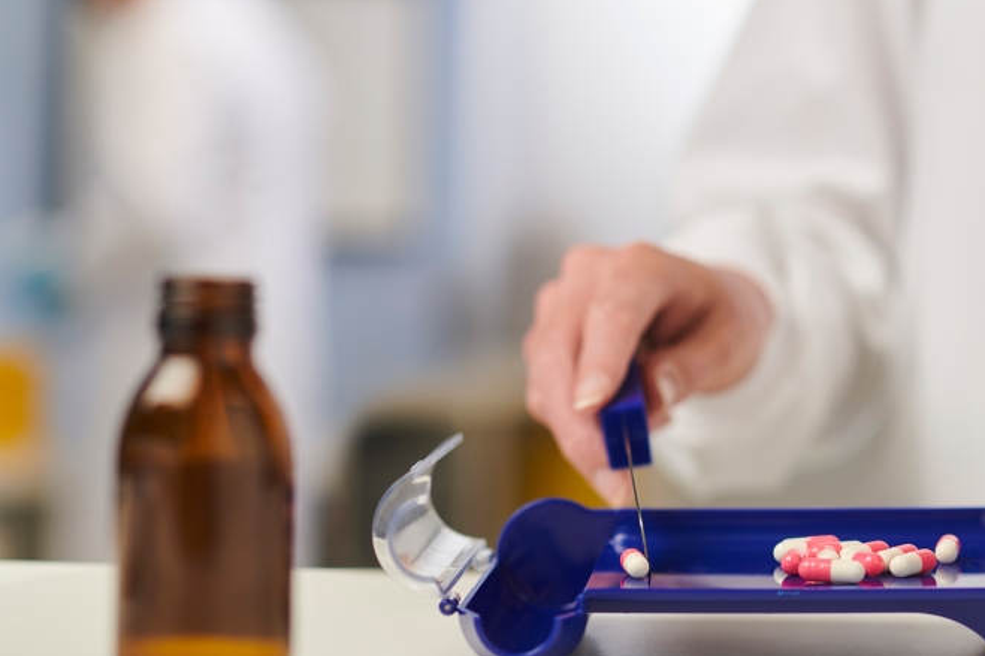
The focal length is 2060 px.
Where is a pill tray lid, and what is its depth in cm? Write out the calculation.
Pixel: (423, 534)
Opposite edges: (410, 469), (438, 595)
Span in the image = sqrt((438 - 410)**2 + (595 - 469)**2) = 129 px
True span ~ 3.9 cm
Distance from the camera = focal length * true span / span in the image = 2060 * 3.9 / 129 = 62.3 cm
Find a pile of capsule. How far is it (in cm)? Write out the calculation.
Pixel: (858, 558)
Opposite edges: (773, 558), (958, 556)
Span in the image = sqrt((958 - 773)**2 + (558 - 556)**2) = 185 px
True span ~ 5.9 cm
Distance from the camera = focal length * true span / span in the image = 2060 * 5.9 / 185 = 65.7 cm
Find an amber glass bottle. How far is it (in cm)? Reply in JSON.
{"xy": [204, 510], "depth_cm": 54.6}
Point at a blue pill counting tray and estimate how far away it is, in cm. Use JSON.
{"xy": [731, 567], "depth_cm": 68.4}
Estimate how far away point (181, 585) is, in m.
0.55
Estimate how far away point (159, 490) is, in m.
0.55
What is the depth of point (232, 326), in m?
0.55
